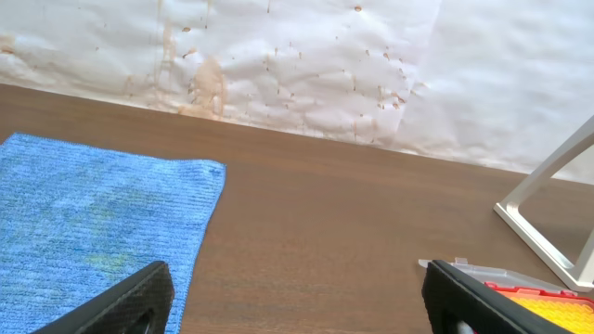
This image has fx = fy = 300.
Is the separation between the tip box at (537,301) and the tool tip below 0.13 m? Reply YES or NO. NO.
